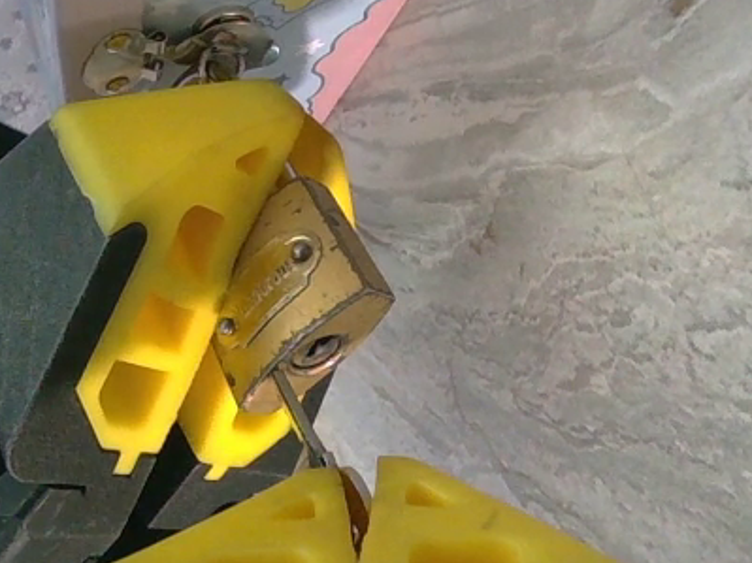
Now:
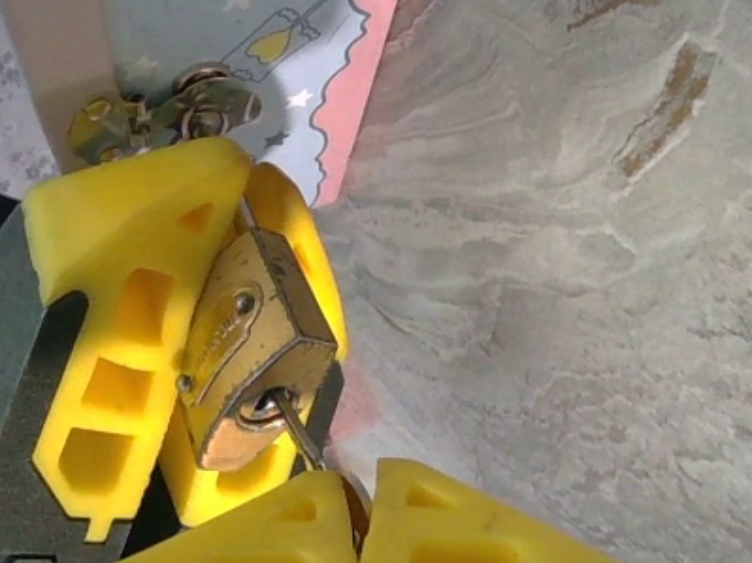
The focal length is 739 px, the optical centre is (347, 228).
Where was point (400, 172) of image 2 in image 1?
[401, 60]
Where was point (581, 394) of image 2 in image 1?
[584, 279]
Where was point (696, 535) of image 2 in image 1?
[699, 417]
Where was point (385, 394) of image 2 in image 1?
hidden
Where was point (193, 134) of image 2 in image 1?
moved
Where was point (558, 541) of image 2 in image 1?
on the gripper
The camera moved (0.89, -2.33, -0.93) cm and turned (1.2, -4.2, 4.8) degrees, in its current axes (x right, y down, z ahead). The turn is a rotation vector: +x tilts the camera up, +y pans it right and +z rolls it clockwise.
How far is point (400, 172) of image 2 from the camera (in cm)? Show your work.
Same point in image 1: (401, 60)
Lens distortion: small
With the camera's turn undone = (401, 60) rotated by (-1.2, 4.2, -4.8) degrees = (442, 69)
Parallax in y = 69 - 172 = -103 px
Pixels from centre = 69 - 228 = -159 px
Depth = (focal length * move down - pixels from centre * move ahead) / parallax = (739 * (-2.33) - (-159) * (-0.93)) / (-103) = (-1721.87 - 147.87) / (-103) = -1869.74 / (-103) = 18.2 cm
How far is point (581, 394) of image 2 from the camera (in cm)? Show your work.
Same point in image 1: (584, 279)
Lens distortion: small
With the camera's turn undone = (584, 279) rotated by (-1.2, 4.2, -4.8) degrees = (650, 273)
Parallax in y = 273 - 394 = -121 px
Pixels from centre = 273 - 228 = 45 px
Depth = (focal length * move down - pixels from centre * move ahead) / parallax = (739 * (-2.33) - 45 * (-0.93)) / (-121) = (-1721.87 - (-41.85)) / (-121) = -1680.02 / (-121) = 13.9 cm
